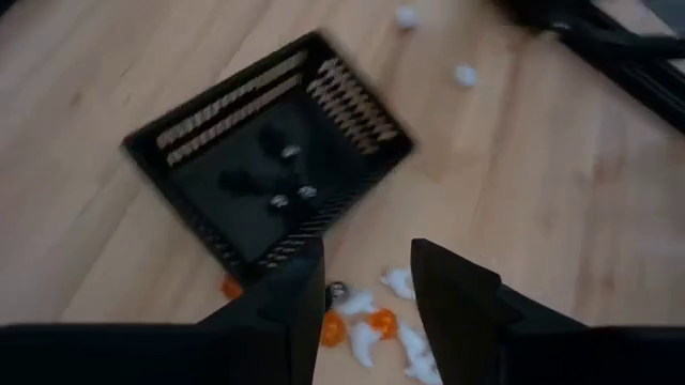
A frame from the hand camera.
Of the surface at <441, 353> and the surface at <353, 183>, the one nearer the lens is the surface at <441, 353>.
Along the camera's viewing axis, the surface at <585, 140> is 40.9 centimeters out.
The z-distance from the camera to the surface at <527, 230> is 34.2 centimeters.
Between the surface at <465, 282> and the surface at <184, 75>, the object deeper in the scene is the surface at <184, 75>.
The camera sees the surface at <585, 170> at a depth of 39.5 centimeters.
